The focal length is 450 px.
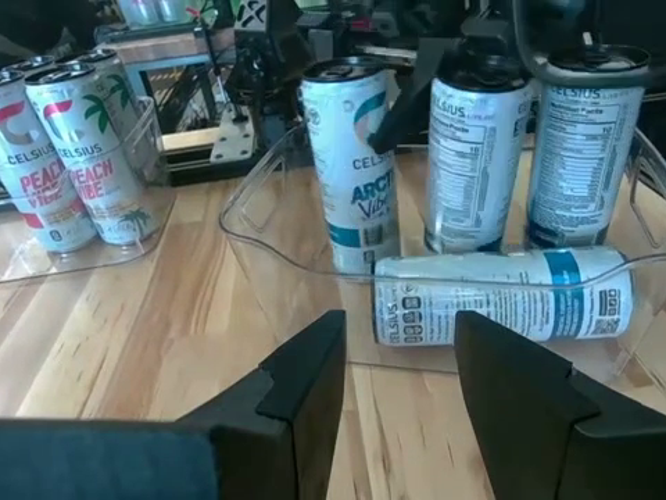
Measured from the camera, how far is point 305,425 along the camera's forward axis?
0.214 feet

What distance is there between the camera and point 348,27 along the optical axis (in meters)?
0.338

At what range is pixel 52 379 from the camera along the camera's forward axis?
32.7 cm

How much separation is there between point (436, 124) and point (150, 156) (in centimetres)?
32.3

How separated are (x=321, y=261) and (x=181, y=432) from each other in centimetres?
36.7

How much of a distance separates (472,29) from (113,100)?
310 millimetres

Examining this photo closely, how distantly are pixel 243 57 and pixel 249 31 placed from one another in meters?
0.028

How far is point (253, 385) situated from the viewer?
2.70 inches

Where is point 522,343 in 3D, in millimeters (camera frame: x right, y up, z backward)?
(36, -18, -83)

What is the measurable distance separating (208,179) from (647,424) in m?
0.544

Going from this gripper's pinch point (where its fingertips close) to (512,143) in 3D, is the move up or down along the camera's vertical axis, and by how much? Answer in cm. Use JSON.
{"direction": "up", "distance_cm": 8.2}

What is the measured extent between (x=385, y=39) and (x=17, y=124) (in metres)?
0.303

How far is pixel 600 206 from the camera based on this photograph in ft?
0.898

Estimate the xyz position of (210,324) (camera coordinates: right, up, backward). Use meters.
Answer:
(-0.093, -0.057, -0.351)

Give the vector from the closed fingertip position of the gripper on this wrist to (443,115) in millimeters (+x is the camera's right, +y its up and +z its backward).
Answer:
(45, 96, -144)

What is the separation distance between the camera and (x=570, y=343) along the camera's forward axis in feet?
0.865

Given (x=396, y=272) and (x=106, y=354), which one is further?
(x=106, y=354)

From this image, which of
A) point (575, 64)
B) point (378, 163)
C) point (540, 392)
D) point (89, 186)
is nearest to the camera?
point (540, 392)

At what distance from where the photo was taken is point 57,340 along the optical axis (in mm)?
359

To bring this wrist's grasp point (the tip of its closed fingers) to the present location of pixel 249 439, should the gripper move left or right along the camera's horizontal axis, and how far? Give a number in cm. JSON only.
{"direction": "left", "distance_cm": 2.6}

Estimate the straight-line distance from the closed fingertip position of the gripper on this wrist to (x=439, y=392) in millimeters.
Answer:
183

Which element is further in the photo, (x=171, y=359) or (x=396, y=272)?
(x=171, y=359)

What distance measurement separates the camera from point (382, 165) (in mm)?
293

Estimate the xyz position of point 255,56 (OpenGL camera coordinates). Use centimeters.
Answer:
(-7.6, 19.5, -45.8)

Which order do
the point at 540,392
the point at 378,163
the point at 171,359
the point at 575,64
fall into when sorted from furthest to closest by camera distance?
the point at 171,359 > the point at 378,163 > the point at 575,64 > the point at 540,392

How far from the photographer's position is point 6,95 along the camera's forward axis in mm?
370

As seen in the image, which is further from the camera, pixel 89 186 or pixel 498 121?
pixel 89 186
